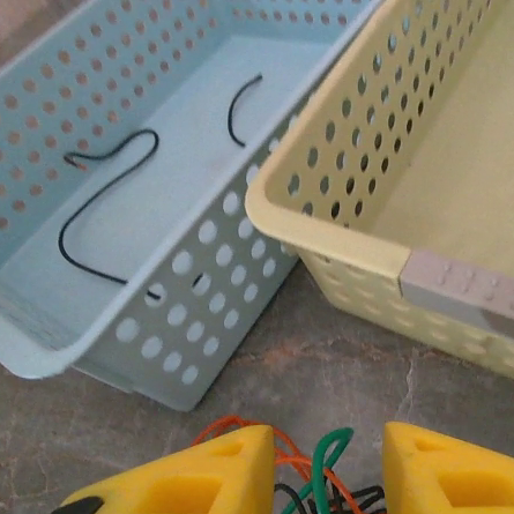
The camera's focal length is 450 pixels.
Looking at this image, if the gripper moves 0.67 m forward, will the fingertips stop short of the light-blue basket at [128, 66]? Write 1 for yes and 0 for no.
0
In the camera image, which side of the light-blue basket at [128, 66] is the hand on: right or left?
right
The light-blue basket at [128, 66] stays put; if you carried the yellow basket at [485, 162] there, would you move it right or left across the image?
left
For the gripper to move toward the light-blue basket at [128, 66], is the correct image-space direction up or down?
up
